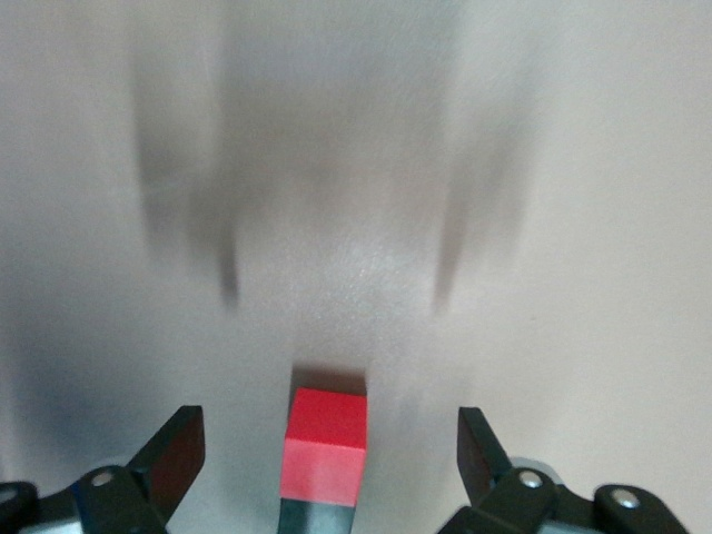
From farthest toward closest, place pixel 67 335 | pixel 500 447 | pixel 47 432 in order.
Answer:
pixel 47 432
pixel 67 335
pixel 500 447

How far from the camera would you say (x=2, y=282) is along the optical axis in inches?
7.54

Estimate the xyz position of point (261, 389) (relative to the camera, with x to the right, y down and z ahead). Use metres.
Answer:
(-0.047, 0.057, 0.209)

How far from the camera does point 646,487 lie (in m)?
0.22

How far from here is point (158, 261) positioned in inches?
7.29

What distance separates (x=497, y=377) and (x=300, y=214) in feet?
0.39

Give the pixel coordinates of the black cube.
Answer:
(317, 521)

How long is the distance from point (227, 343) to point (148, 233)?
0.196 ft

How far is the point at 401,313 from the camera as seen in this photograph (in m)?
0.19

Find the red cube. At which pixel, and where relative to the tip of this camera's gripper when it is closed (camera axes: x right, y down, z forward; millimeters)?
[326, 445], offset (-2, 5, 1)

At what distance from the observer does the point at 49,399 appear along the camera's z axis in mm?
217

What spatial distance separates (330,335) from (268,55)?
116mm

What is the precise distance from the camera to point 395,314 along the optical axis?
0.19 metres

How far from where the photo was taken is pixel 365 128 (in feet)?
0.53

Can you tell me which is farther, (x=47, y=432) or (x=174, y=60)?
(x=47, y=432)

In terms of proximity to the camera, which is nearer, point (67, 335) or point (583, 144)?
point (583, 144)

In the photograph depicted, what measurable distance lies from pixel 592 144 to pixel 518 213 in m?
0.04

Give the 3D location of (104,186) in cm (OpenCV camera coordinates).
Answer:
(-10.3, -3.5, 17.3)

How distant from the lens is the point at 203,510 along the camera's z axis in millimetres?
242
